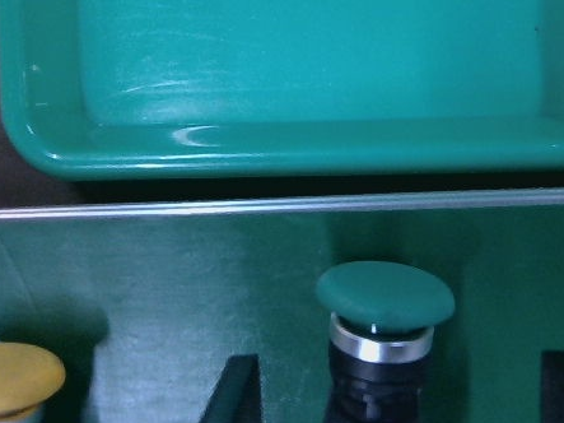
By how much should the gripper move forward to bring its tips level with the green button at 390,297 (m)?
Something like 0.020 metres.
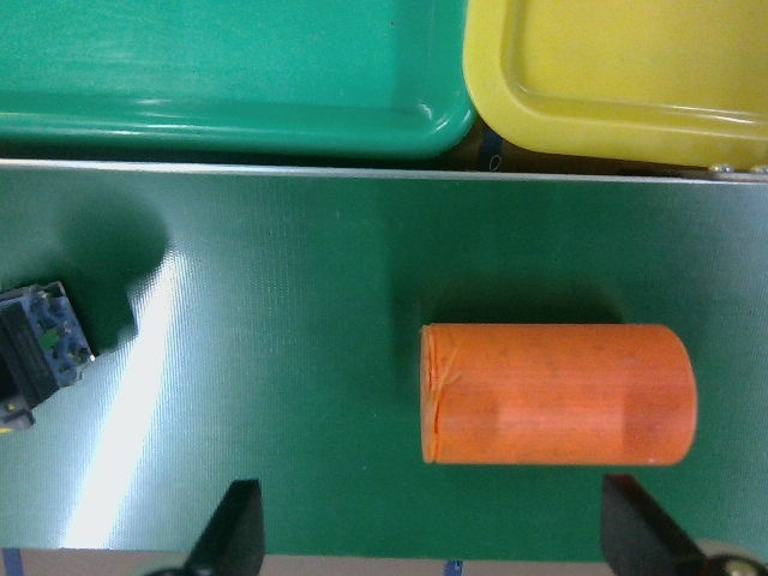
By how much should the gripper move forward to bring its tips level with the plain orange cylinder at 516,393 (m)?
Something like 0.013 metres.
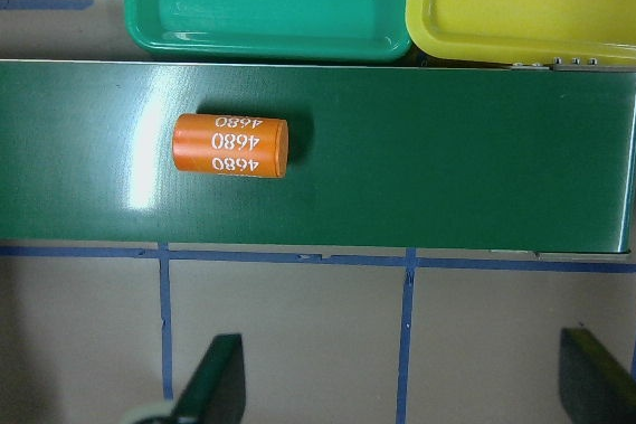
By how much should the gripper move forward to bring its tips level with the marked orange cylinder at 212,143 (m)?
Something like 0.238 metres.
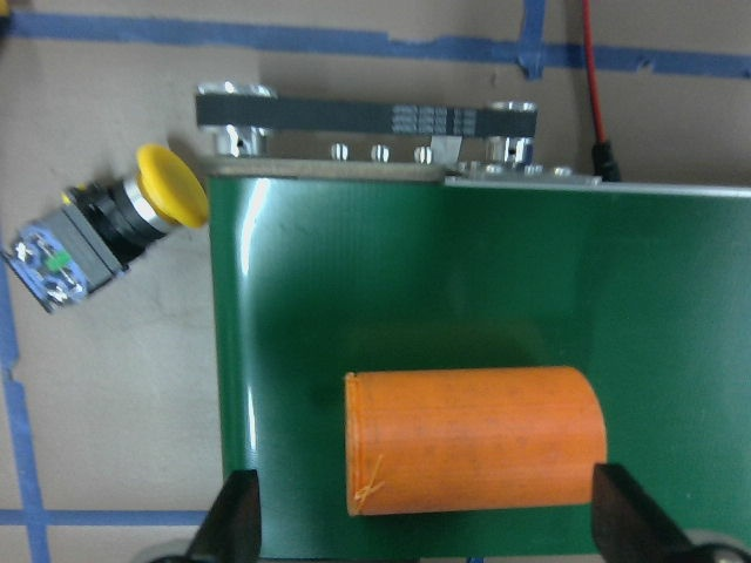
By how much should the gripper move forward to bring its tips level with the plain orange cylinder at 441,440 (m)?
Something like 0.006 metres.
